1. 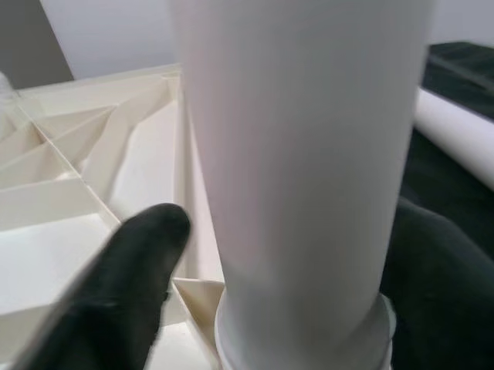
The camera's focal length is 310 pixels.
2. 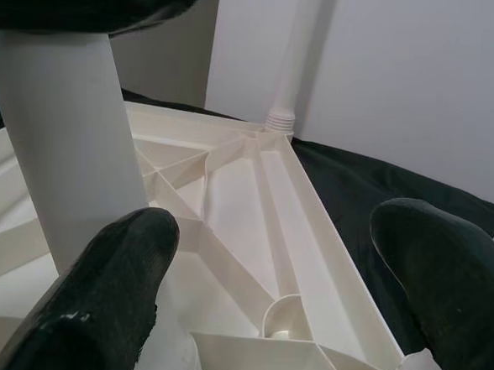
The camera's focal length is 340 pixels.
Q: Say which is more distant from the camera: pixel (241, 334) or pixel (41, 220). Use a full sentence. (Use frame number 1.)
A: Between pixel (241, 334) and pixel (41, 220), the greater distance from the camera belongs to pixel (41, 220).
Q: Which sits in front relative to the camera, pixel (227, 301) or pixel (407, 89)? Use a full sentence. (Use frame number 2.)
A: Comparing how far pixel (227, 301) and pixel (407, 89) are from the camera, the nearer is pixel (227, 301).
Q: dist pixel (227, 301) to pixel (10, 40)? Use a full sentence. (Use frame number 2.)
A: A straight line from pixel (227, 301) to pixel (10, 40) would be 163 mm long.
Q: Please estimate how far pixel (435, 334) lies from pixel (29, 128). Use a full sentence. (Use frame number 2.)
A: Pixel (435, 334) and pixel (29, 128) sit about 102 mm from each other.
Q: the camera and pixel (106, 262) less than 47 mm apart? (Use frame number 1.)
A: No.
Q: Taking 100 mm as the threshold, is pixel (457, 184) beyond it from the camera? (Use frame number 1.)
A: Yes.
